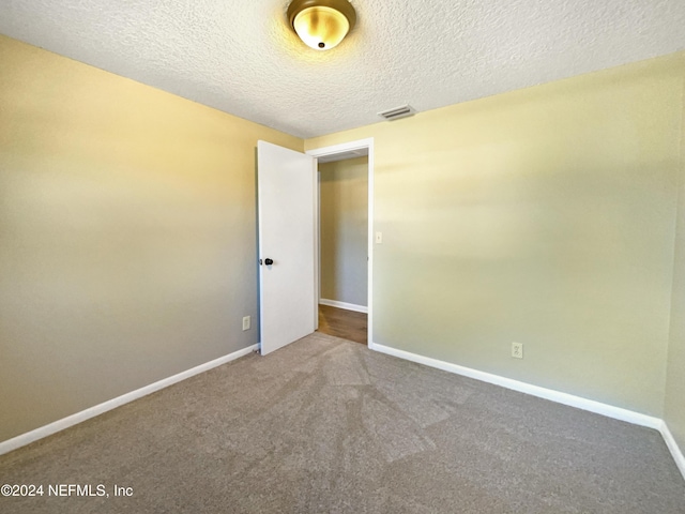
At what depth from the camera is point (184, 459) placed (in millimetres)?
1491

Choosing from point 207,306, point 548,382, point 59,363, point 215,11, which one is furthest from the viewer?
point 207,306

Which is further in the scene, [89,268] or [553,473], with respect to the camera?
[89,268]

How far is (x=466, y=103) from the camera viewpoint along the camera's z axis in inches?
89.3

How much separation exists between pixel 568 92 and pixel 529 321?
5.26 ft

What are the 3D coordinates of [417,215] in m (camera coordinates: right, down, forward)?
(0.68, -0.37, 2.55)

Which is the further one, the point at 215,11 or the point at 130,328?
the point at 130,328

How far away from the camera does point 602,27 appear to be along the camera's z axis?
1420 mm

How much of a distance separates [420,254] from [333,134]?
1.62 metres

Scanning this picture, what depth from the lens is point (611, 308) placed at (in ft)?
5.96

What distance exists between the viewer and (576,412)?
6.18 ft

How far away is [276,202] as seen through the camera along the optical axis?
2811 millimetres

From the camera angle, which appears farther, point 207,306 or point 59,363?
point 207,306

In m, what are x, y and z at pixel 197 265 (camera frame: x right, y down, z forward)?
(-1.22, 0.07, 2.37)

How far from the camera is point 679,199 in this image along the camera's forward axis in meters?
1.61

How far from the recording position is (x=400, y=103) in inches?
90.9

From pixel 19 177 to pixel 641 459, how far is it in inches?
146

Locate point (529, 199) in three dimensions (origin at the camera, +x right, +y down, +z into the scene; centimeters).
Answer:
(135, -42, 204)

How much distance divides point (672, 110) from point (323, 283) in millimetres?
4090

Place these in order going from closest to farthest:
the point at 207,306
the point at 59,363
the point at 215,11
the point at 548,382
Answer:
the point at 215,11
the point at 59,363
the point at 548,382
the point at 207,306

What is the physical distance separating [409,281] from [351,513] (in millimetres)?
1786

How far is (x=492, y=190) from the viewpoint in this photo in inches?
86.0

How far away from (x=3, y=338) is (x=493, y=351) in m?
3.16
